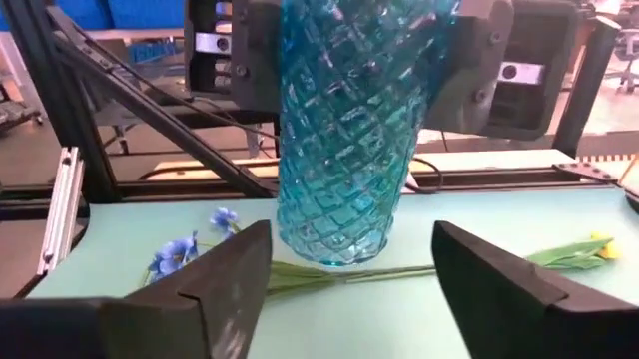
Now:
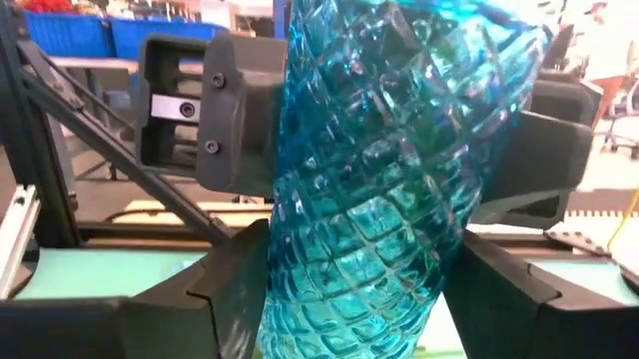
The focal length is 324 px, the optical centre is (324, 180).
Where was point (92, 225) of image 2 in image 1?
[129, 184]
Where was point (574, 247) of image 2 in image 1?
[582, 177]
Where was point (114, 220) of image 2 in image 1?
[148, 178]
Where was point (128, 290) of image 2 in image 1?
[173, 234]
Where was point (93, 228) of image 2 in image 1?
[131, 186]
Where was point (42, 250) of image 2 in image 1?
[91, 207]
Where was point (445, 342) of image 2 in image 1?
hidden
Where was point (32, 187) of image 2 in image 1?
[75, 149]
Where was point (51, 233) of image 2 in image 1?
[97, 191]
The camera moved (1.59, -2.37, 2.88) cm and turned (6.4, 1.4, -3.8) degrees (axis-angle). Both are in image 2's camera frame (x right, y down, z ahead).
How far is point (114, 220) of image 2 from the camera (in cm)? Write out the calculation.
In image 1: (148, 178)
Lens distortion: small
Corrected for the turn = (148, 178) rotated by (-6.4, -1.4, 3.8) degrees = (136, 202)
Parallax in x = 136 − 114 = 22 px
Pixels from centre = 136 − 324 = -188 px
Depth = (focal length × move right − pixels from centre × move ahead) / parallax = (324 × 1.59 − (-188) × 2.88) / 22 = (515.16 − (-541.44)) / 22 = 1056.6 / 22 = 48.0 cm
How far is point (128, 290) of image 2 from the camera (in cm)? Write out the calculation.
In image 1: (173, 234)
Lens distortion: small
Corrected for the turn = (173, 234) rotated by (-6.4, -1.4, 3.8) degrees = (155, 262)
Parallax in y = 262 − 290 = -28 px
Pixels from centre = 262 − 180 = 82 px
Depth = (focal length × move down − pixels from centre × move ahead) / parallax = (324 × (-2.37) − 82 × 2.88) / (-28) = (-767.88 − 236.16) / (-28) = -1004.04 / (-28) = 35.9 cm
